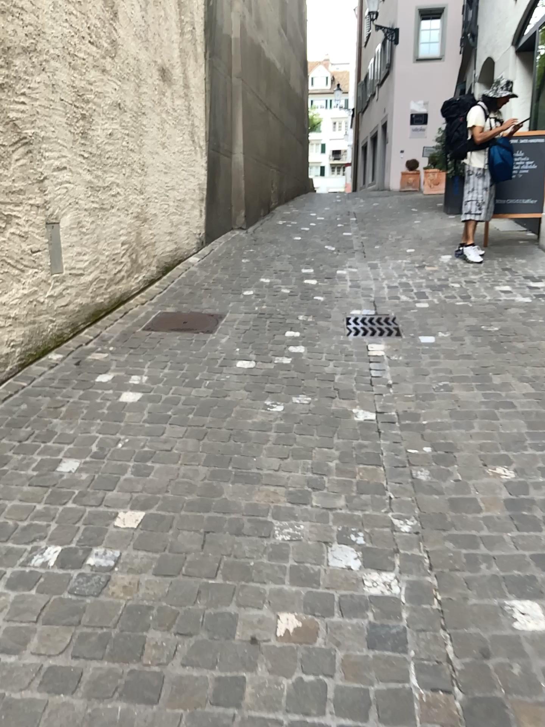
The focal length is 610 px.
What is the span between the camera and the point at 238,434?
8.88 ft

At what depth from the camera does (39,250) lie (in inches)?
133

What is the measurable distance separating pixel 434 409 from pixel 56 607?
6.32 ft

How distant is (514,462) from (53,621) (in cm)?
179

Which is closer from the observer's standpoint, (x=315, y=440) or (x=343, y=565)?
(x=343, y=565)

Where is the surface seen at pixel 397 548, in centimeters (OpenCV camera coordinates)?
(41, 63, 200)

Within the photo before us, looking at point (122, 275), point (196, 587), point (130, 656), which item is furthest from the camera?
point (122, 275)

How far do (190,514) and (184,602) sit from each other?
428 mm

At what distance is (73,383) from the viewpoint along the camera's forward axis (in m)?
3.19

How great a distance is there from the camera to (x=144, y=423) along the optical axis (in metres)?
2.79

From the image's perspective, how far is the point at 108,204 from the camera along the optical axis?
4219mm

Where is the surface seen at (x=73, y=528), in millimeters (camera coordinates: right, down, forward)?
(-660, 577, 2039)

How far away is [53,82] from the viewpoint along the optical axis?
3516 millimetres

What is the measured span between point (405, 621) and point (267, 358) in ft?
6.79

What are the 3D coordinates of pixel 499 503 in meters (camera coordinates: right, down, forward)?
(0.83, 0.54, 2.22)

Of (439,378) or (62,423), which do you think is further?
(439,378)

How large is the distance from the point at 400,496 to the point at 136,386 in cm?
153

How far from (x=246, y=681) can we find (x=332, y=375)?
2030 mm

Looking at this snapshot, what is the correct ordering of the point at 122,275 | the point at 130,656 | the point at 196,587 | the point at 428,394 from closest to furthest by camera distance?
1. the point at 130,656
2. the point at 196,587
3. the point at 428,394
4. the point at 122,275

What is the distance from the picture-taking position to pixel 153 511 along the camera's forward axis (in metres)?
2.15

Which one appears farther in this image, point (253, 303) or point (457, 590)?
point (253, 303)

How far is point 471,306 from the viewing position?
4.57 m

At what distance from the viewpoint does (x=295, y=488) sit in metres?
2.31
